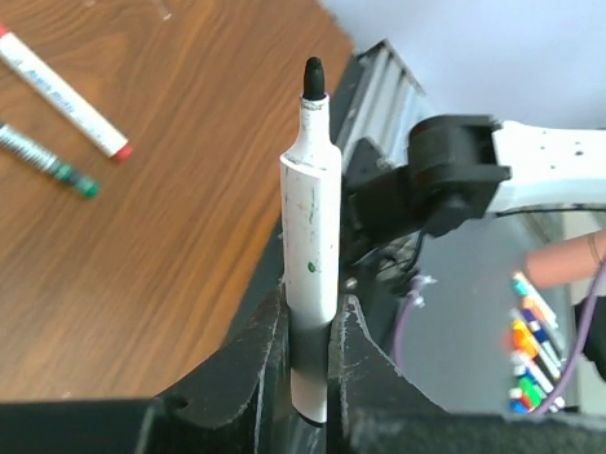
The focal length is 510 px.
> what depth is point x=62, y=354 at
around 10.8 in
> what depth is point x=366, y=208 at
around 17.9 in
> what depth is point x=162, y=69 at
around 15.2 in
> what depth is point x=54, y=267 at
around 11.2 in
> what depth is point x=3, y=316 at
around 10.2 in
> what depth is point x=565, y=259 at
around 29.1 in
